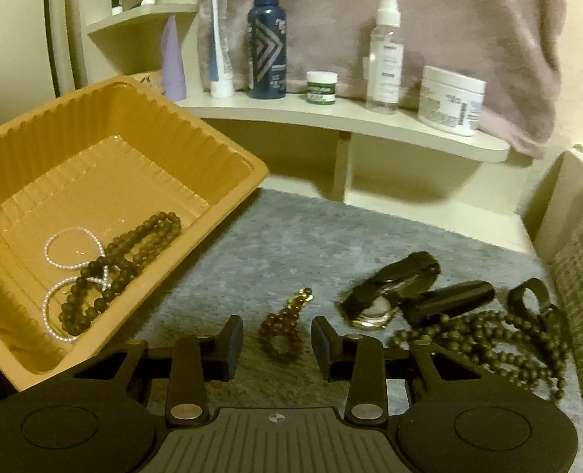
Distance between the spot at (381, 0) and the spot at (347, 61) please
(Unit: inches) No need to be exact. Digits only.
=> 3
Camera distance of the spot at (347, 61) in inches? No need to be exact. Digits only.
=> 12
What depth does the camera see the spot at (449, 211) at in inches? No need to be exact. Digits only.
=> 13
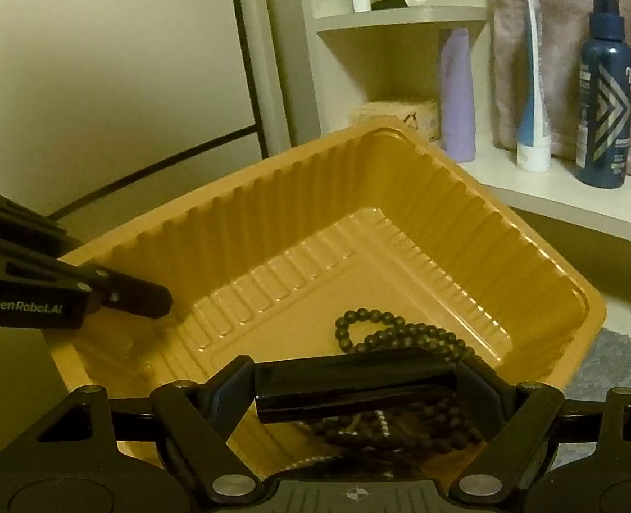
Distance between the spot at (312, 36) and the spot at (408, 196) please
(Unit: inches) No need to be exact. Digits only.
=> 7
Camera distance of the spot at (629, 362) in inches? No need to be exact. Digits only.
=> 9
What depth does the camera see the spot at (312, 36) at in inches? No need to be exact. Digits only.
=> 13
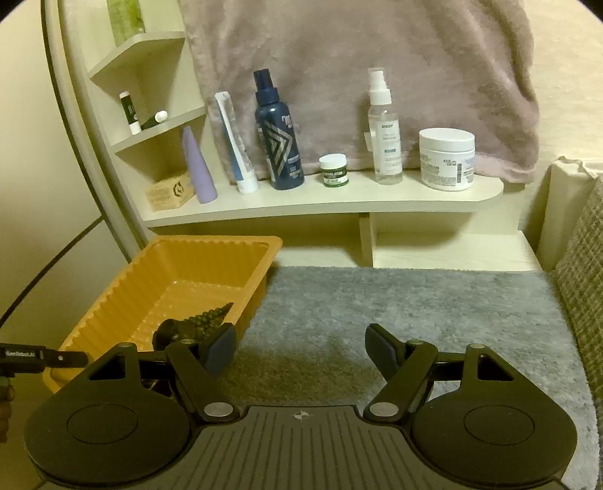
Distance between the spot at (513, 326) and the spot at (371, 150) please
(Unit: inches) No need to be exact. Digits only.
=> 10
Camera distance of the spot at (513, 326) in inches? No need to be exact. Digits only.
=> 9
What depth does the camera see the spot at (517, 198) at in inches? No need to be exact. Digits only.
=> 12
